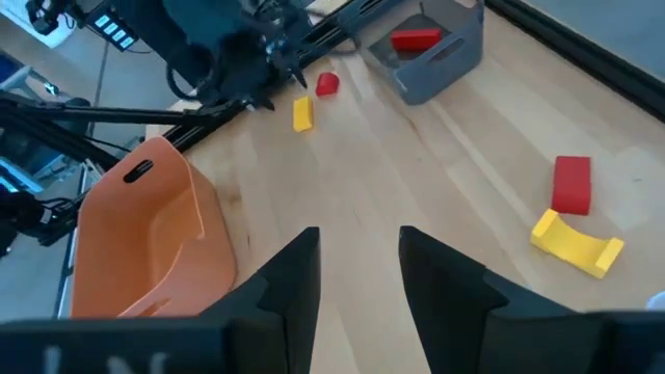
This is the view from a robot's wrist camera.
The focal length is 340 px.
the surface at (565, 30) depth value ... 15.6 inches.
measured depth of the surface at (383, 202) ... 16.5 inches.
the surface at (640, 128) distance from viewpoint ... 12.9 inches.
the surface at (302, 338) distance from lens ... 2.8 inches.
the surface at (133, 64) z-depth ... 120.2 inches.
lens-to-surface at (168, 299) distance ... 15.0 inches.
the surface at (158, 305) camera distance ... 15.0 inches.
